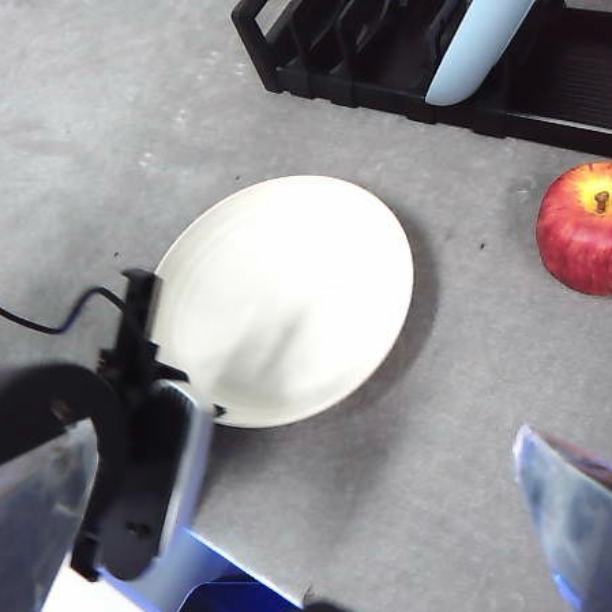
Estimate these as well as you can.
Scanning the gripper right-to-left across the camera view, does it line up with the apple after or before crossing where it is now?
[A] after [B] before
[B] before

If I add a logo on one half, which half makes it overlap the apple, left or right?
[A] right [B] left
[A] right

